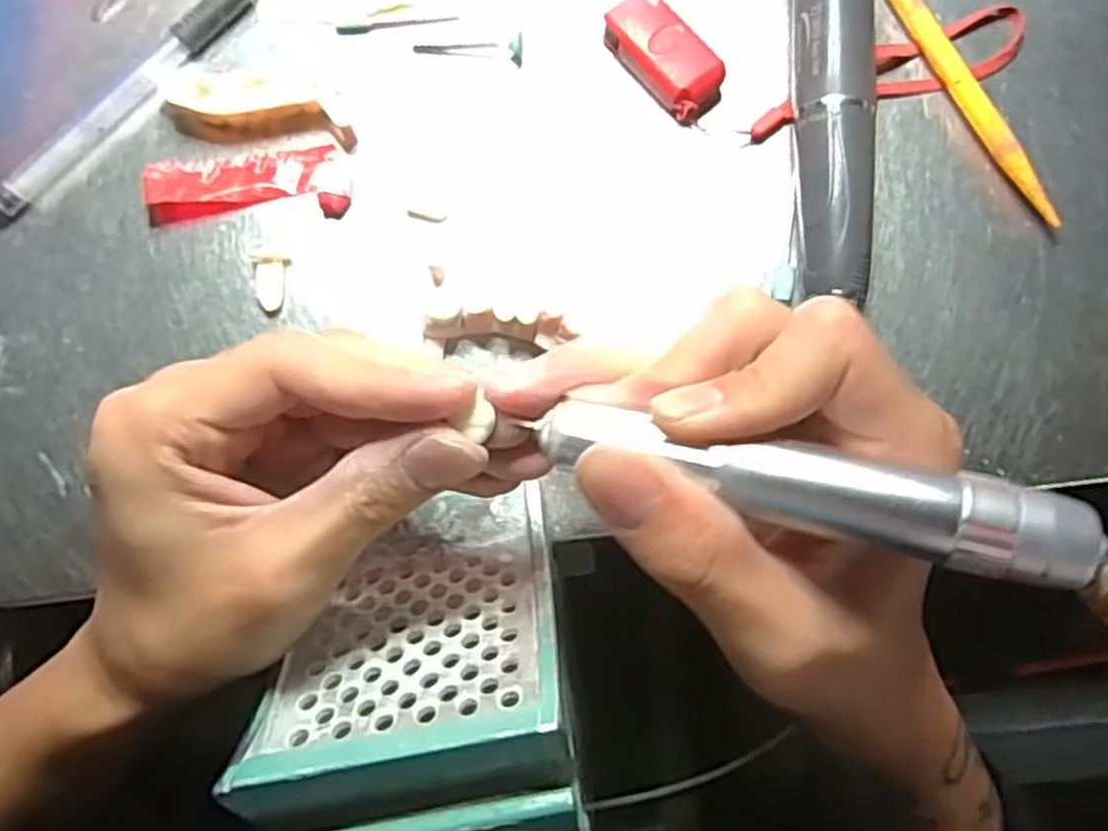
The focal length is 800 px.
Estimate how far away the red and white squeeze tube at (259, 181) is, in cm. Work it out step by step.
Edge pixels: (142, 191), (350, 180)
Real span: about 7.0 cm
Apparent span = sqrt((350 - 142)^2 + (191 - 180)^2) = 208 px
Depth = focal length * real span / apparent span = 800 * 7.0 / 208 = 26.9 cm
